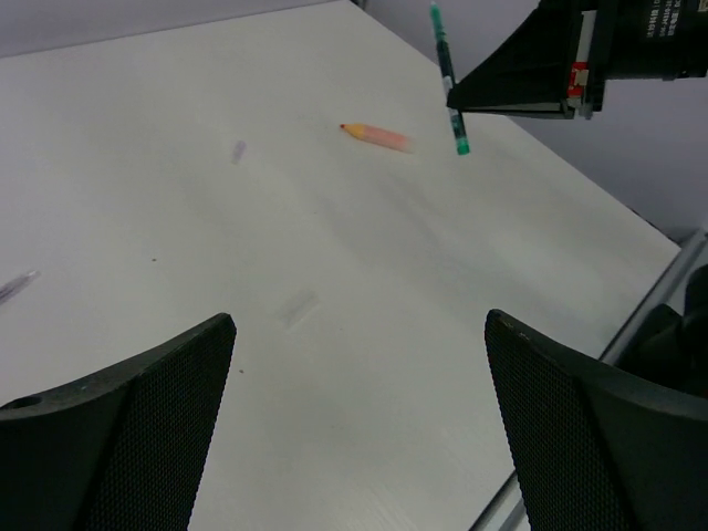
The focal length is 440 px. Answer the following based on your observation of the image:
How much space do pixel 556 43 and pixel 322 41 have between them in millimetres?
513

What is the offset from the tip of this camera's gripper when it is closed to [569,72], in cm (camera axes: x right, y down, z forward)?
(12.8, -13.6, 10.9)

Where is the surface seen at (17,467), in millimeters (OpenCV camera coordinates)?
(-46, 27, 57)

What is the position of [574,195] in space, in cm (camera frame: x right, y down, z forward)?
(29.9, -10.0, 59.9)

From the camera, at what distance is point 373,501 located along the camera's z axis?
321 millimetres

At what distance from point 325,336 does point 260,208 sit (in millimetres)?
162

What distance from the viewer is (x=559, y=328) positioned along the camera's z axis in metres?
0.456

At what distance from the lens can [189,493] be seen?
11.2 cm

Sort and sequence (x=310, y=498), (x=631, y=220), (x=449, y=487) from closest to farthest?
(x=310, y=498), (x=449, y=487), (x=631, y=220)

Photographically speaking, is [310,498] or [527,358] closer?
[527,358]

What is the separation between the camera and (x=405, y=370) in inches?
15.31

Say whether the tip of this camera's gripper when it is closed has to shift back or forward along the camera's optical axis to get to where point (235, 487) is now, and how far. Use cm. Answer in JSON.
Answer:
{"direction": "forward", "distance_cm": 15.7}

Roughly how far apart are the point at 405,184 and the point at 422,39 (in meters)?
0.418

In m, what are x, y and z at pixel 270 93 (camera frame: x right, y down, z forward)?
(-0.121, -0.235, 0.583)

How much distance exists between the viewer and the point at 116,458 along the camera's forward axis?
0.262 feet

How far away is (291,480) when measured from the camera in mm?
317

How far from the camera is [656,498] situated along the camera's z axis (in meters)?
0.064

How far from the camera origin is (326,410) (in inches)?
13.88

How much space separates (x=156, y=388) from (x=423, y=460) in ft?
0.977

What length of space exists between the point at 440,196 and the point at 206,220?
27.7cm

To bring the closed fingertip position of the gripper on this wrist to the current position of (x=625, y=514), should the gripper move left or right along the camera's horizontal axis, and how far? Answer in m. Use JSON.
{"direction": "right", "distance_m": 0.047}

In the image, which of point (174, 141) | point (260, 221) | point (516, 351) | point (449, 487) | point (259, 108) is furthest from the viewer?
point (259, 108)

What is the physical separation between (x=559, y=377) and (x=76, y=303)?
0.385 metres

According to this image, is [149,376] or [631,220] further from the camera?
[631,220]

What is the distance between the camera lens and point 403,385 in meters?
0.380

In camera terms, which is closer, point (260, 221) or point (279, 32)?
point (260, 221)

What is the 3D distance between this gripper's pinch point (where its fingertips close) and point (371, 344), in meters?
0.253
